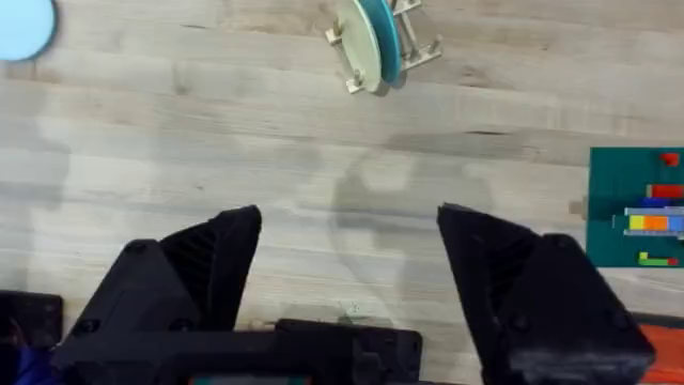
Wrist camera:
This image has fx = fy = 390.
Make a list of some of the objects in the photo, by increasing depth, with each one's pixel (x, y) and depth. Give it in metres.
light blue plate: [391, 52]; 0.409 m
beige plate: [358, 37]; 0.447 m
light blue plate: [27, 27]; 0.510 m
green building block baseplate: [622, 180]; 0.515 m

